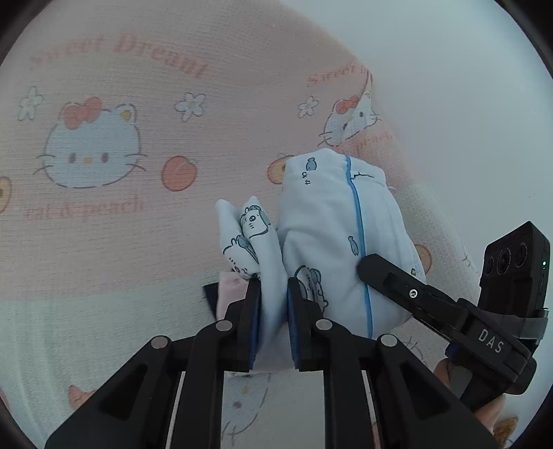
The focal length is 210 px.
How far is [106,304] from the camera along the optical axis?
0.193 m

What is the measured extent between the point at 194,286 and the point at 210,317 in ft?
0.164

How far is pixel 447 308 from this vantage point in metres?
0.091

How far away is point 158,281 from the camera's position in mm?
256

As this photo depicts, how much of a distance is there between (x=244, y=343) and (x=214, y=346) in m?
0.012

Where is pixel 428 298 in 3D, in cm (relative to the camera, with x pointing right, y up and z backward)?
(9.5, -4.3, -10.1)

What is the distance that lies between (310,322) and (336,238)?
65 millimetres

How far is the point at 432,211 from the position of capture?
0.336m

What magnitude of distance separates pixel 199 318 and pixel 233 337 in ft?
0.691

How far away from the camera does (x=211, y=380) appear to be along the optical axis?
5.0 cm

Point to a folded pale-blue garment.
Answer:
[332,242]

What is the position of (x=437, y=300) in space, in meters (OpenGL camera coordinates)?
(0.100, -0.044, -0.097)

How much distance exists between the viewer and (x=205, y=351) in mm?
61

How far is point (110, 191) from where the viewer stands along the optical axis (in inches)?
10.18

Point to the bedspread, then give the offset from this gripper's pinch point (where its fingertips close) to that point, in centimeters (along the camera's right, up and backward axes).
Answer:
(104, 242), offset (-24.3, 1.5, -10.4)

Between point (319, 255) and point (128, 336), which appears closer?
point (319, 255)

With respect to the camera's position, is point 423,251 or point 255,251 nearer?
point 255,251

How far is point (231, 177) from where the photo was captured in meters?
0.387
